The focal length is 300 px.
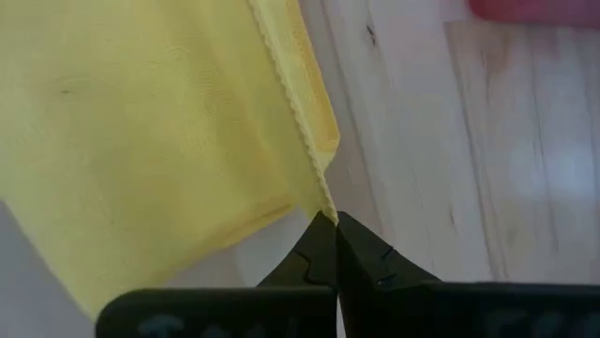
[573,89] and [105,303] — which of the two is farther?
[573,89]

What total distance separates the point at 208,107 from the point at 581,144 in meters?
0.28

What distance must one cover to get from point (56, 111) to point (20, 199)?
3.4cm

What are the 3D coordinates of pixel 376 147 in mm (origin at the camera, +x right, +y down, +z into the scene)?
(41, -12, 165)

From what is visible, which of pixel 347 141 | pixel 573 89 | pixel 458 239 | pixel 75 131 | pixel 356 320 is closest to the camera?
pixel 356 320

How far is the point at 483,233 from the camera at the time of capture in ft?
0.65

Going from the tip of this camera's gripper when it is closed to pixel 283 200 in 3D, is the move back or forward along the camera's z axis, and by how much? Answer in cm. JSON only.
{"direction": "forward", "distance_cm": 3.6}

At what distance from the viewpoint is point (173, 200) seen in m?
0.13

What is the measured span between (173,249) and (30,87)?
79 millimetres

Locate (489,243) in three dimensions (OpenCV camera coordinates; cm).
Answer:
(12.6, 4.9, 20.2)

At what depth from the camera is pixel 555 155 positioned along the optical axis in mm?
224

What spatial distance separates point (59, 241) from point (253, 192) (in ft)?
0.25

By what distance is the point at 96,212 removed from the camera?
0.12 metres

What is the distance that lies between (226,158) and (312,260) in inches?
3.13

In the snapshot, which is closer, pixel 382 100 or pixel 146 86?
pixel 146 86

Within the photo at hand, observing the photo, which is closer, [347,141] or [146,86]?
[146,86]

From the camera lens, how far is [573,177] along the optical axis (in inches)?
9.21

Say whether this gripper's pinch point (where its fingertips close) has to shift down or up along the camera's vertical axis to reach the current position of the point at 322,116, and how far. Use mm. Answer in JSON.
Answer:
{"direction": "up", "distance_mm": 45}

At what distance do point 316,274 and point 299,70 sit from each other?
10.8 centimetres

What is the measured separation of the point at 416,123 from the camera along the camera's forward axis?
0.573 ft

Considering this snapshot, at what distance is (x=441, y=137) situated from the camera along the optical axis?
0.18 metres

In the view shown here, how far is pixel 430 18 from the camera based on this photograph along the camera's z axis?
0.575 ft

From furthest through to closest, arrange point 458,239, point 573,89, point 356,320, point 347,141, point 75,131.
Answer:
point 573,89 → point 458,239 → point 347,141 → point 75,131 → point 356,320

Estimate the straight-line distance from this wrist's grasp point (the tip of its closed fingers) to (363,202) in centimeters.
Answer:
5.9

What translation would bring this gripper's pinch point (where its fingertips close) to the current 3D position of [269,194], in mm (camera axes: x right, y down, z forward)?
(-25, -7, 34)

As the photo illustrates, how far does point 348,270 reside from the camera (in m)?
0.08

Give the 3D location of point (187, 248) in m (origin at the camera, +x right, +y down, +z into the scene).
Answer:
(-0.049, 0.033, 0.131)
